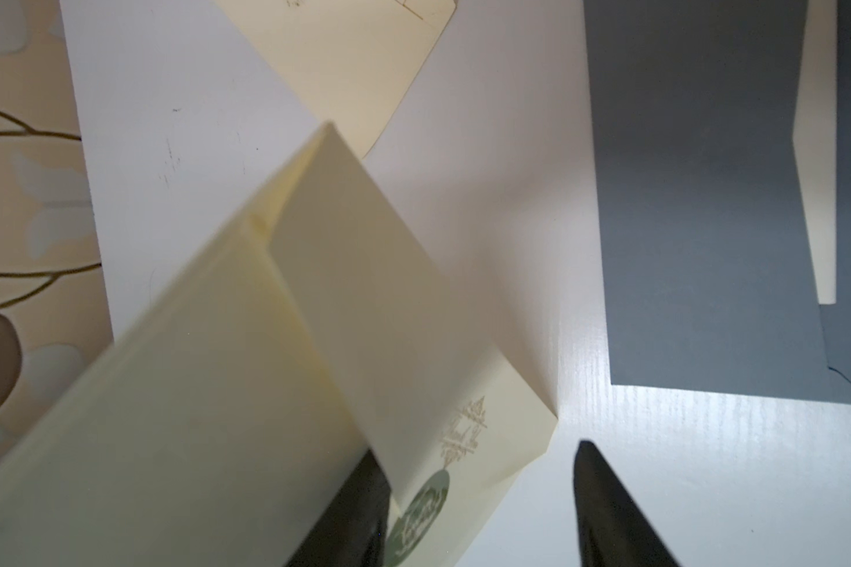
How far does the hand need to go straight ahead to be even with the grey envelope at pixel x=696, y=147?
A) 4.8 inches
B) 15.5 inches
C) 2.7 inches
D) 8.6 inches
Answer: A
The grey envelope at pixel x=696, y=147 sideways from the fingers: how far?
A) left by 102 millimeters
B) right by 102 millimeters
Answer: B
